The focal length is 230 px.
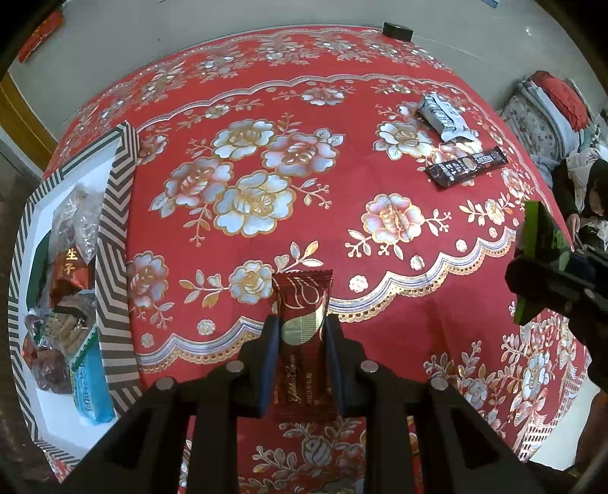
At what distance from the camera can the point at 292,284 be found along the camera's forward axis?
126 millimetres

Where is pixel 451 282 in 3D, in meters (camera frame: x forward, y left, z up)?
(0.148, -0.113, -0.016)

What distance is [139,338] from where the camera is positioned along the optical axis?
0.134m

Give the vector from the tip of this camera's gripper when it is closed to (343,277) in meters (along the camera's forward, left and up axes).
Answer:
(0.019, -0.028, 0.024)

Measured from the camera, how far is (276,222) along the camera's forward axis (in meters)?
0.162

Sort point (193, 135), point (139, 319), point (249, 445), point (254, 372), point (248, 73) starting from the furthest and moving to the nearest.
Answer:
point (248, 73) → point (193, 135) → point (139, 319) → point (249, 445) → point (254, 372)

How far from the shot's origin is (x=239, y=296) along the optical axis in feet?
0.477

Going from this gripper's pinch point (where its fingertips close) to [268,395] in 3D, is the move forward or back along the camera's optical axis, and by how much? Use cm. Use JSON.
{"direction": "back", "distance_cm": 5.6}

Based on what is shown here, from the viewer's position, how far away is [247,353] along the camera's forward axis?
0.295 feet

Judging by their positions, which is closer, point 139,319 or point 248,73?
point 139,319

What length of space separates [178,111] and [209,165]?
0.403 feet

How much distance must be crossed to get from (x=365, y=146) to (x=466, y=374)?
0.682ft

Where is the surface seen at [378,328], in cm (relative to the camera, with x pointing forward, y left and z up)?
(13.9, -5.0, -4.3)

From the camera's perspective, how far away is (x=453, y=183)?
6.78 inches

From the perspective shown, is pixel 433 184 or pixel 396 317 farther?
pixel 433 184

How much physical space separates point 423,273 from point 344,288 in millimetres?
60

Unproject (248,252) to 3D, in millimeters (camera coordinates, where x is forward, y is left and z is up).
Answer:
(155, 35, 6)

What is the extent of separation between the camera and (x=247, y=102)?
0.689 feet

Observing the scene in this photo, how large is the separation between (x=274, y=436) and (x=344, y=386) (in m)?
0.087

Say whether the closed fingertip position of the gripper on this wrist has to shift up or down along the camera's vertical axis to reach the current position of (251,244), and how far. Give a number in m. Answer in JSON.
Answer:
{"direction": "up", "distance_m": 0.047}

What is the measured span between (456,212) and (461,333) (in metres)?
0.101

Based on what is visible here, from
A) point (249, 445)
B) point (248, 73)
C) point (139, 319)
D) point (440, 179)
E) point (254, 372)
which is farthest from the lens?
point (248, 73)

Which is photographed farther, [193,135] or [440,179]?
[193,135]

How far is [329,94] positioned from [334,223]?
17.2 cm

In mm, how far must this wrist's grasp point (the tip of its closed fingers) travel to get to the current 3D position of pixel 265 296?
30

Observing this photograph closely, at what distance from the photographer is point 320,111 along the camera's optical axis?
20.3 cm

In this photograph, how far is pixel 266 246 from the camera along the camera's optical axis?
6.14 inches
